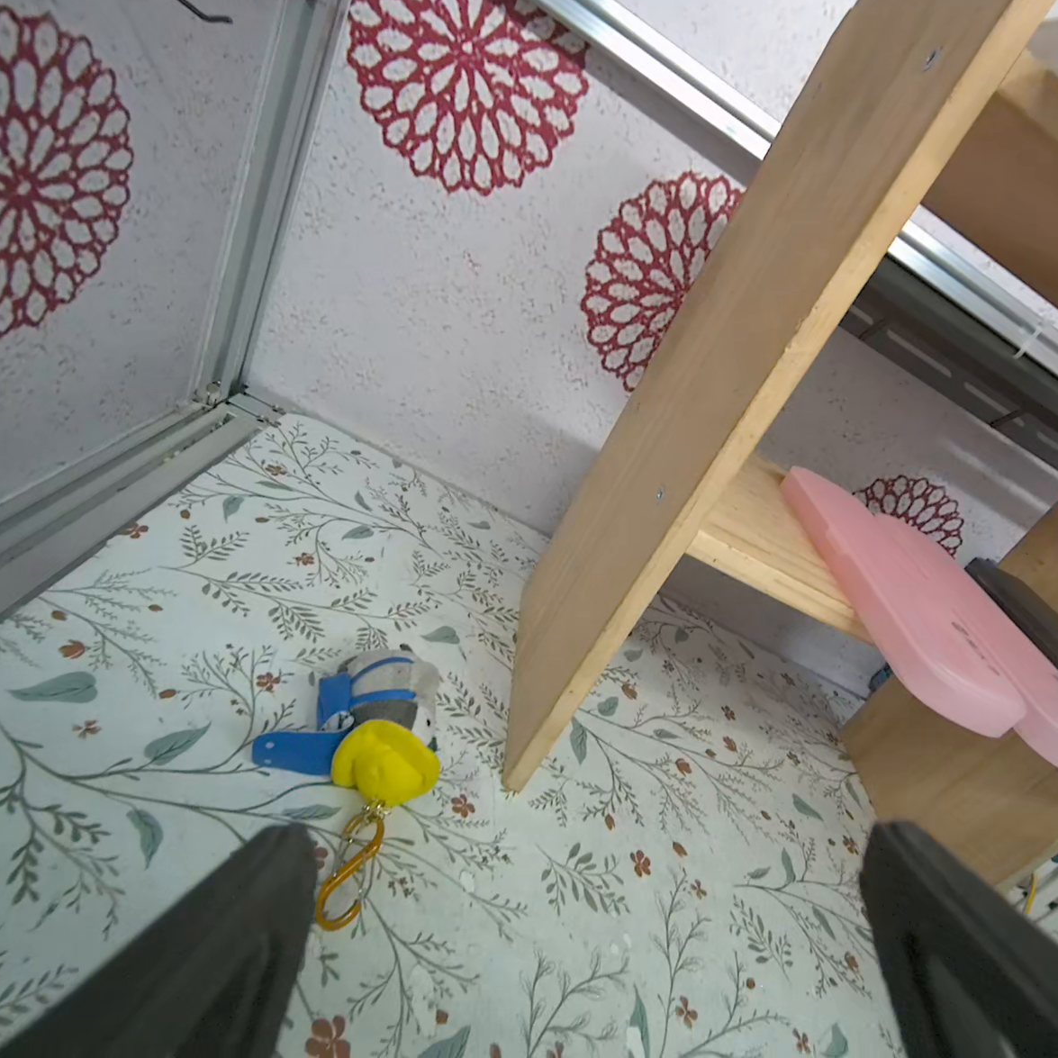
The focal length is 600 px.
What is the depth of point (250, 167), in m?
0.513
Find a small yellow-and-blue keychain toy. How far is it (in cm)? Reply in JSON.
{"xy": [368, 748], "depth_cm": 33.4}
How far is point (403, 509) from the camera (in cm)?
58.9
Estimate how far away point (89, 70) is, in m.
0.339
